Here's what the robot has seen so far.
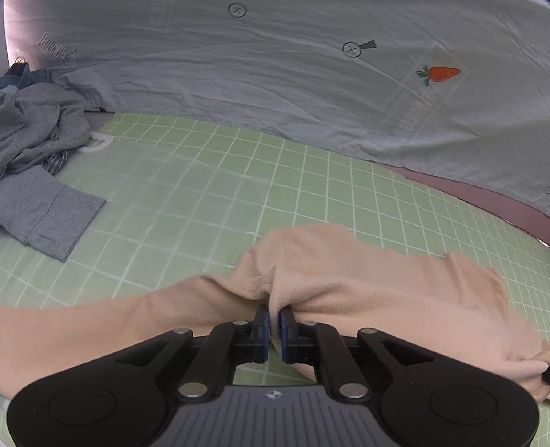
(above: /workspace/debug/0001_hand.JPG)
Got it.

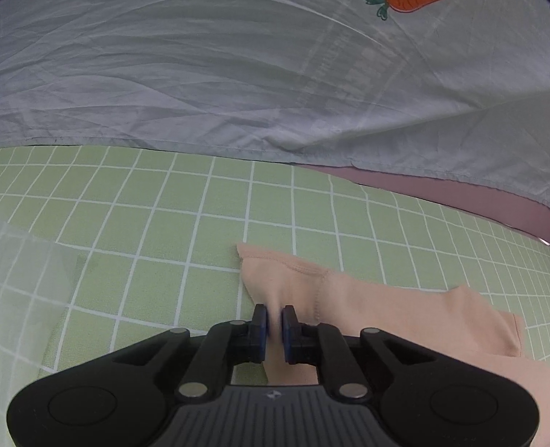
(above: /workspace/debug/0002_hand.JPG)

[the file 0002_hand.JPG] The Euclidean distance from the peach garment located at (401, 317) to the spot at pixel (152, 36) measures 0.320m.
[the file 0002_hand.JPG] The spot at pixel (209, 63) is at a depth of 0.213m.
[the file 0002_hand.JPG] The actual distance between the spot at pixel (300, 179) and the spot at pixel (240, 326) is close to 0.181m.
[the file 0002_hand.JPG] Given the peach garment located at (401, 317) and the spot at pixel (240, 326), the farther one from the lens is the peach garment located at (401, 317).
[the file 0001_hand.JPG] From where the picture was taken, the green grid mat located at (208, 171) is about 0.353m away.
